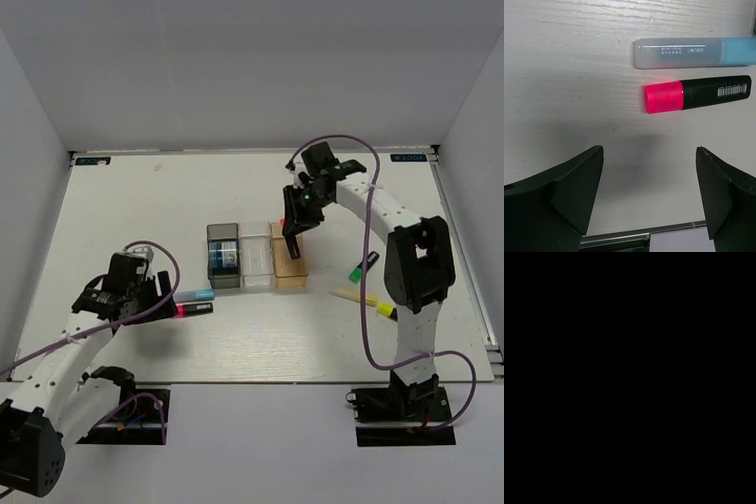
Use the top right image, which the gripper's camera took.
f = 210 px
gripper advance to level with the light-blue stick at <702, 52> (mm) = 76
the pink-capped highlighter at <696, 94> left-right relation to gripper = right
gripper advance to level with the pink-capped highlighter at <696, 94> (mm) = 59
